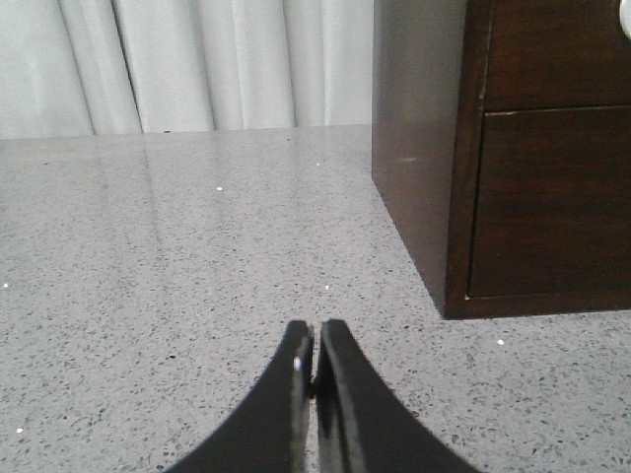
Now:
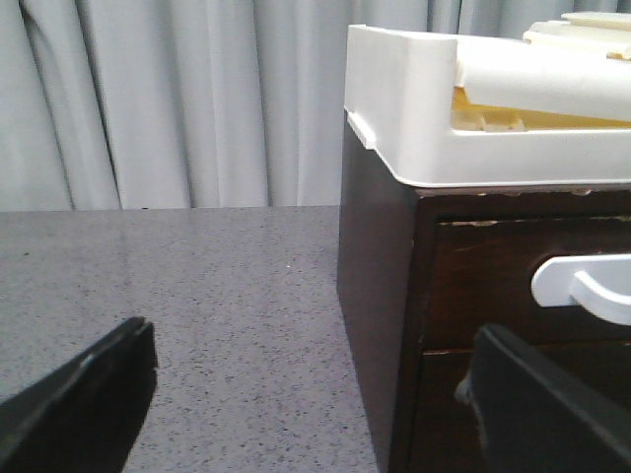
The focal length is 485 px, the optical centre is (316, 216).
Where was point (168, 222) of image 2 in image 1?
[190, 139]
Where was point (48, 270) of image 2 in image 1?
[68, 173]
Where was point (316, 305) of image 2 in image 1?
[350, 189]
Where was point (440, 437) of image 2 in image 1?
[507, 234]
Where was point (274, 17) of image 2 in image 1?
out of view
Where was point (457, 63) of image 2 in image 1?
out of view
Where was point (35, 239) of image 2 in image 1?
[55, 154]
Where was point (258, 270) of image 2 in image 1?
[286, 167]
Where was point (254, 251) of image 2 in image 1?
[281, 155]
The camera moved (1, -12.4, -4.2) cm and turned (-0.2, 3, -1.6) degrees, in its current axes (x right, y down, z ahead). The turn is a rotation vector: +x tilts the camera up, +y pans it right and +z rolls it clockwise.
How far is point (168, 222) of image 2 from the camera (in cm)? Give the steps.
Same point in image 1: (190, 139)
Lens distortion: small
With the camera's turn undone = (190, 139) rotated by (0.2, -3, 1.6) degrees = (165, 132)
Disparity in y = 132 - 222 = -90 px
Pixels from centre = 132 - 216 = -84 px
Depth = (focal length × move down - pixels from centre × move ahead) / disparity = (485 × (-12.4) - (-84) × (-4.2)) / (-90) = (-6014 - 352.8) / (-90) = -6366.8 / (-90) = 70.7 cm
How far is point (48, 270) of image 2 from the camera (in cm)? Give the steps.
Same point in image 1: (68, 173)
Lens distortion: small
With the camera's turn undone = (68, 173) rotated by (0.2, -3, 1.6) degrees = (36, 163)
Disparity in y = 163 - 270 = -107 px
Pixels from centre = 163 - 216 = -53 px
Depth = (focal length × move down - pixels from centre × move ahead) / disparity = (485 × (-12.4) - (-53) × (-4.2)) / (-107) = (-6014 - 222.6) / (-107) = -6236.6 / (-107) = 58.3 cm
